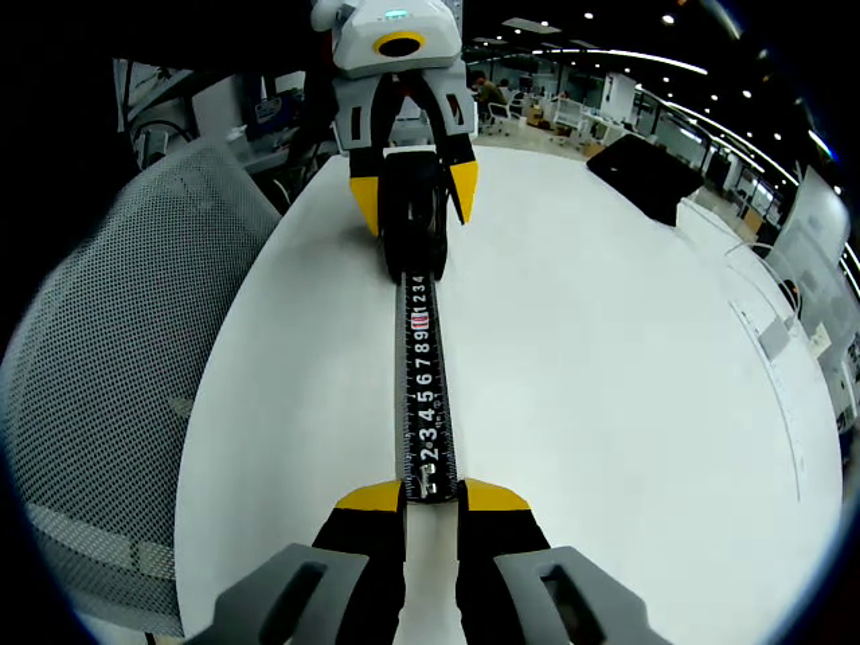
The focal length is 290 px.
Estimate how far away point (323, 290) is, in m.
0.203
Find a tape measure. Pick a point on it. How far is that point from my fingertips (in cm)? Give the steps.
Where the fingertips would meet: pixel (440, 471), depth: about 12.5 cm
Tape measure: pixel (427, 436), depth: about 12.7 cm
Ahead = object depth - fingertip depth = 12.7 - 12.5 = 0.2 cm
Right of the fingertips: about -0.6 cm
Down from the fingertips: about -1.8 cm
Straight-line distance = sqrt(ahead^2 + right^2 + down^2) = sqrt(0.2^2 + (-0.6)^2 + (-1.8)^2) = 1.9 cm
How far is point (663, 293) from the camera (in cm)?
21.3
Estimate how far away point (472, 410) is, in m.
0.146
